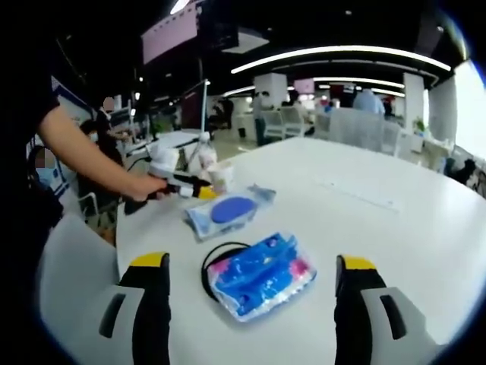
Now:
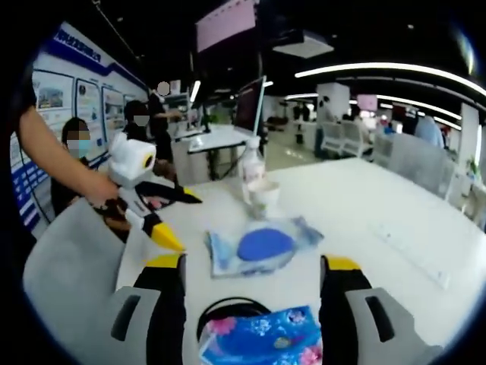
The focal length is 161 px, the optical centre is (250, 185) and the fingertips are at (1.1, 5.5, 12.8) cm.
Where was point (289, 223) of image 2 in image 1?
[246, 190]
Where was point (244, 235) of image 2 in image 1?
[213, 206]
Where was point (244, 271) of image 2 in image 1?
[222, 229]
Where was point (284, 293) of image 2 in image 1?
[258, 235]
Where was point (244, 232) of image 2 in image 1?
[213, 204]
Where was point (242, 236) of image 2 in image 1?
[212, 207]
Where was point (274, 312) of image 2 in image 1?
[255, 245]
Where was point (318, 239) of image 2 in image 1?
[272, 196]
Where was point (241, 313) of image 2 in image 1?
[232, 254]
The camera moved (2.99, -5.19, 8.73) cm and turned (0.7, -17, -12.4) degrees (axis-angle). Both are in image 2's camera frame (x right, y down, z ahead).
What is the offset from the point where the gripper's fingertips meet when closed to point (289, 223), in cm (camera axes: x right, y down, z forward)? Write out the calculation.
Match in image 1: (246, 190)
Lens distortion: too large to triangulate
Depth ≈ 34.3 cm
Right of the camera ≈ 8.7 cm
Down from the camera ≈ 8.6 cm
From the fingertips = (right, down, depth) − fingertips = (8.7, 8.6, 34.3) − (1.1, 5.5, 12.8) = (7.6, 3.1, 21.5) cm
Is that point where the fingertips would close? no
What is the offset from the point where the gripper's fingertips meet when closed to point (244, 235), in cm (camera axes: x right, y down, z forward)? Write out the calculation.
Match in image 1: (213, 206)
Lens distortion: small
Corrected for the turn = (213, 206) rotated by (-0.7, 17, 12.4) degrees = (257, 204)
Parallax in y = 204 − 235 = -31 px
Pixels from centre = 204 − 185 = 19 px
Depth = (focal length × move down − pixels from centre × move ahead) / parallax = (161 × (-5.19) − 19 × 8.73) / (-31) = (-835.59 − 165.87) / (-31) = -1001.46 / (-31) = 32.3 cm
Right of the camera ≈ -1.3 cm
Down from the camera ≈ 10.4 cm
From the fingertips = (right, down, depth) − fingertips = (-1.3, 10.4, 32.3) − (1.1, 5.5, 12.8) = (-2.4, 4.9, 19.5) cm
Is that point where the fingertips would close? no
